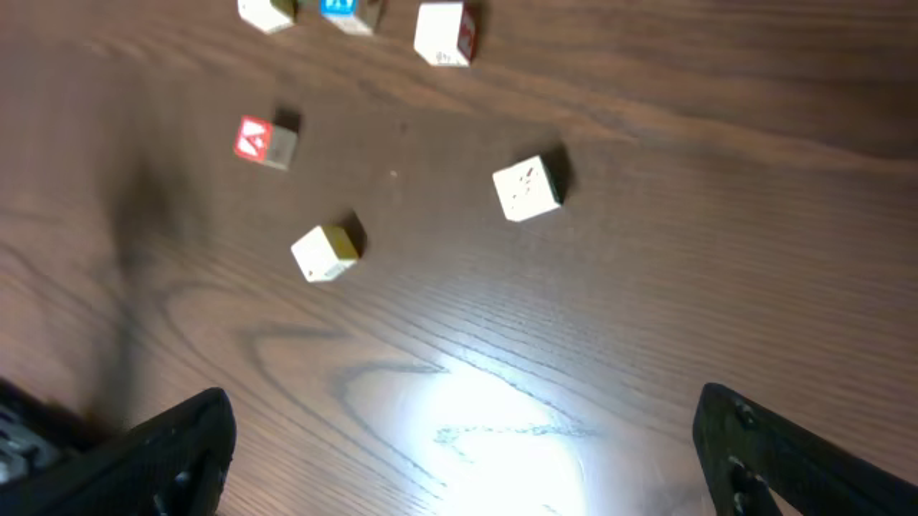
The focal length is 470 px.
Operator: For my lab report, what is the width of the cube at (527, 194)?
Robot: 3.2 cm
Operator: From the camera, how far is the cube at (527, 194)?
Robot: 27.7 cm
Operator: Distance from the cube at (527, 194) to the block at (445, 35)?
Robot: 11.5 cm
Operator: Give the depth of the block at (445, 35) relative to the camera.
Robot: 29.3 cm
